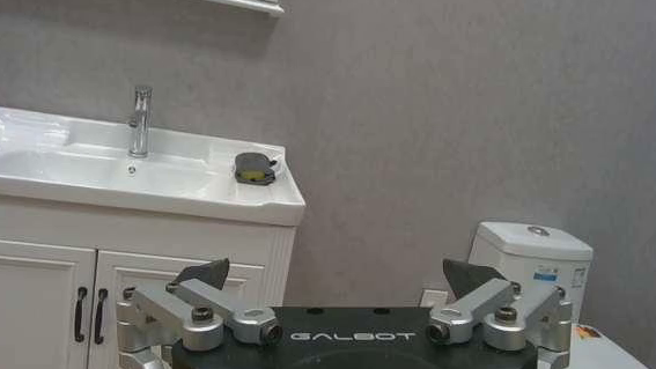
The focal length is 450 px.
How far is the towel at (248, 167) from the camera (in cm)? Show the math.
Actual size ≈ 9.9 cm
Endpoints: (235, 166), (273, 170)
Size in the image = √((273 - 235)² + (170 - 166)²) = 38 px
Depth = focal length · actual size / size in the image = 450 · 9.9 / 38 = 117.2 cm
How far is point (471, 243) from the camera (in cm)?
153.5
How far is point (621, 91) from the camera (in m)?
1.475
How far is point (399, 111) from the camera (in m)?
1.387
